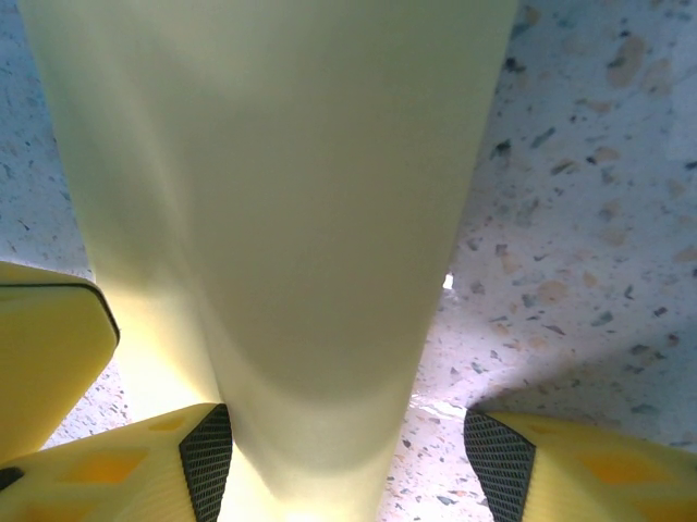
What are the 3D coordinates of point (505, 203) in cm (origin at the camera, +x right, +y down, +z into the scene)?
(2.4, -0.9, 6.4)

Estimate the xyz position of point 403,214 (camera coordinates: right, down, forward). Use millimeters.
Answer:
(9, -8, 71)

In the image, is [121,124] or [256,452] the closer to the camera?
[121,124]

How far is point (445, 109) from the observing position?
0.060m

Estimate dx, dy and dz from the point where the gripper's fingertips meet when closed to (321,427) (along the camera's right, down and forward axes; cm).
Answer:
(-0.8, 0.4, 0.9)

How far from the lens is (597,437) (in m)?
0.071

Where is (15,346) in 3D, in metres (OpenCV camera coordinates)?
(-0.053, 0.013, 0.067)

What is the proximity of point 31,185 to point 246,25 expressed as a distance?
7.3cm

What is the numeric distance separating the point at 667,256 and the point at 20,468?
0.100 meters

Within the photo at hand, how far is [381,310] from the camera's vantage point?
0.082 m

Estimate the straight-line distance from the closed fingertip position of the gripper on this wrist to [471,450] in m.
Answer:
0.026

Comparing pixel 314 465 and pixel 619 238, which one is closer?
pixel 619 238

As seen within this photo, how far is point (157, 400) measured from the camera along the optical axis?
0.130 meters

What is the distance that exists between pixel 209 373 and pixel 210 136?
64 millimetres

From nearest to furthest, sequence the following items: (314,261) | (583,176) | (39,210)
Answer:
(583,176)
(314,261)
(39,210)

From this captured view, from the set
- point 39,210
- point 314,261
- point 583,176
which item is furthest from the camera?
point 39,210

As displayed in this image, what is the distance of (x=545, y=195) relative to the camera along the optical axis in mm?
62

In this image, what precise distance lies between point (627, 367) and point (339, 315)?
51 millimetres

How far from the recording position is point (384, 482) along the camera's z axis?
0.113 metres

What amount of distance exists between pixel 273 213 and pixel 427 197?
2.9 cm

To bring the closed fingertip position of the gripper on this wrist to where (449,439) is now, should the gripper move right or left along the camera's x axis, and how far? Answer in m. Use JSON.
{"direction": "right", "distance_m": 0.021}

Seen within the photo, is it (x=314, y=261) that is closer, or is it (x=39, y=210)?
(x=314, y=261)

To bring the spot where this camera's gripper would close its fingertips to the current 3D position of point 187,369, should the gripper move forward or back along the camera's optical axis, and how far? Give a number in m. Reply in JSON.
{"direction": "forward", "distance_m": 0.021}

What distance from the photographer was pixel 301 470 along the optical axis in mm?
112

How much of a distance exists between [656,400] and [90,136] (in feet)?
0.384

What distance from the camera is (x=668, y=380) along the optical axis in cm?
7.0

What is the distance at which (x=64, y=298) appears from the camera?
7.5 centimetres
